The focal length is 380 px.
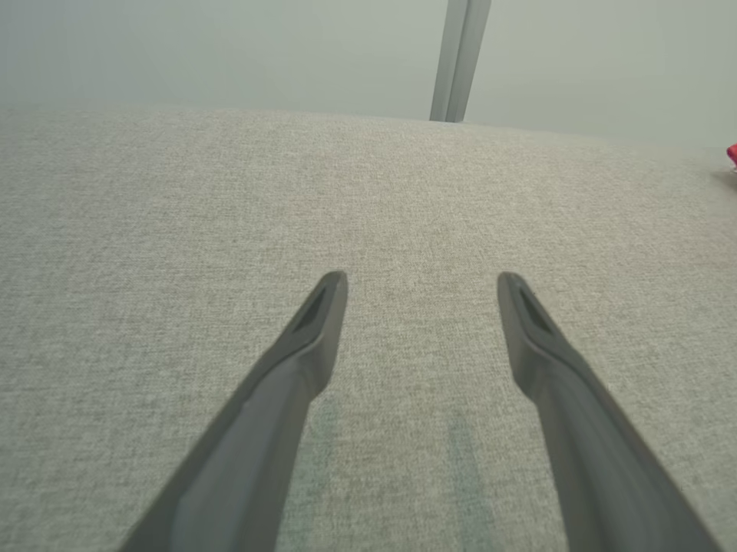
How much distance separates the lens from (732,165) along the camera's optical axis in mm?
320

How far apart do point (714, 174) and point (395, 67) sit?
43.8 cm

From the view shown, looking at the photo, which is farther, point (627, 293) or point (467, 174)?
point (467, 174)

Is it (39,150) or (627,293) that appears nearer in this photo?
(627,293)

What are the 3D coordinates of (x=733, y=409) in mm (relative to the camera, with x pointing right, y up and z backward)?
(153, -57, -138)

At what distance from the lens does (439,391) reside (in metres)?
0.140

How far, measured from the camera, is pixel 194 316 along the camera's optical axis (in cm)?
15.7

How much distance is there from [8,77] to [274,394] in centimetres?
69.5

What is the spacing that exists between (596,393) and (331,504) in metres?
0.086

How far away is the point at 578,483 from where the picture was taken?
6.1cm

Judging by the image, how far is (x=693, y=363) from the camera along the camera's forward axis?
0.502ft

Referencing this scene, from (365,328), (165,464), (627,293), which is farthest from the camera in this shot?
(627,293)

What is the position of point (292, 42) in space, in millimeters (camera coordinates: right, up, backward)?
(-105, 324, -519)

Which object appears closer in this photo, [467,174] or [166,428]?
[166,428]

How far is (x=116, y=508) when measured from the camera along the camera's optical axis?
0.112 meters

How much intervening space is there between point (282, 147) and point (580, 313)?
212 mm

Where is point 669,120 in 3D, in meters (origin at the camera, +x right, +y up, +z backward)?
(0.601, 0.312, -0.666)

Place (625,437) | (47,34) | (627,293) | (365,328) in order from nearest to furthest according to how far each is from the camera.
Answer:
1. (625,437)
2. (365,328)
3. (627,293)
4. (47,34)

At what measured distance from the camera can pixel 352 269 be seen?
180 millimetres

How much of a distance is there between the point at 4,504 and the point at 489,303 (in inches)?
7.00

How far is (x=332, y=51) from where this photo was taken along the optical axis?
0.533m

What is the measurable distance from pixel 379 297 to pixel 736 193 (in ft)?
1.098

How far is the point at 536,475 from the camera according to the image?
121 millimetres
